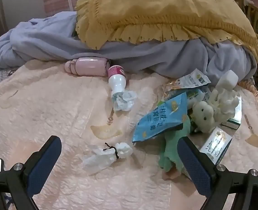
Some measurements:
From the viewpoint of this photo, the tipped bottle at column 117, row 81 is 0.36 metres away.
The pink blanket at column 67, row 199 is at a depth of 0.18 metres.
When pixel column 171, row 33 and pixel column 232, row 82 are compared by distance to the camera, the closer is pixel column 232, row 82.
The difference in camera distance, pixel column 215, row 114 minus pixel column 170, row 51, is -0.10 metres.
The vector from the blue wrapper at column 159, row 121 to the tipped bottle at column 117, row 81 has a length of 0.16 metres.
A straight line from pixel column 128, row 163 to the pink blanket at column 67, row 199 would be 0.13 metres long.
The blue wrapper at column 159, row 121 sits 0.26 metres from the camera.
